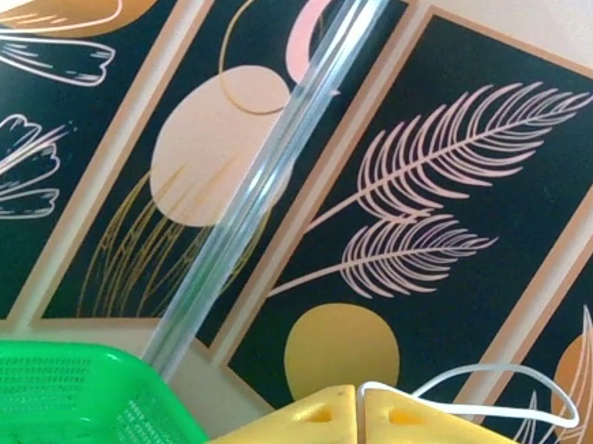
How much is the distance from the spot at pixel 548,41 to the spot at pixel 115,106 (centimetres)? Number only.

53.4

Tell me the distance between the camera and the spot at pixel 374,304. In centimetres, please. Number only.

74.1

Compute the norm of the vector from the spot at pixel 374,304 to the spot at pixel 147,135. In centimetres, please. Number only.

36.7

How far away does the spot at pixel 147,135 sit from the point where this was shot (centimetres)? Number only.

66.1

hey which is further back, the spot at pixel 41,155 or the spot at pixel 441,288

spot at pixel 441,288

